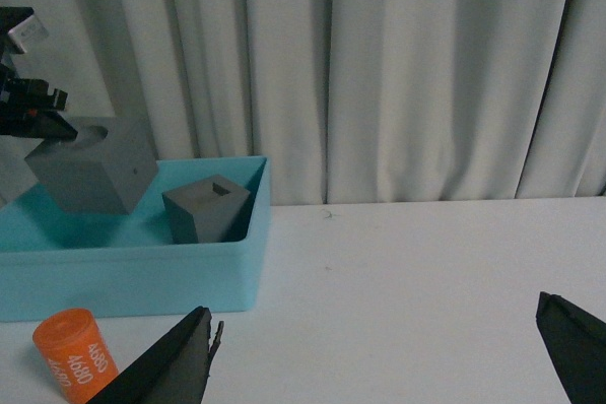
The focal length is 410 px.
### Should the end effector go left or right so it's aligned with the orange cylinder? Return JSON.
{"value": "left"}

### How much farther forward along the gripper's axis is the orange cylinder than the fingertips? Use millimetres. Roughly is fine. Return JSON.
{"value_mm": 173}

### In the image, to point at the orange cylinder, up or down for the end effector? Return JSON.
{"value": "down"}

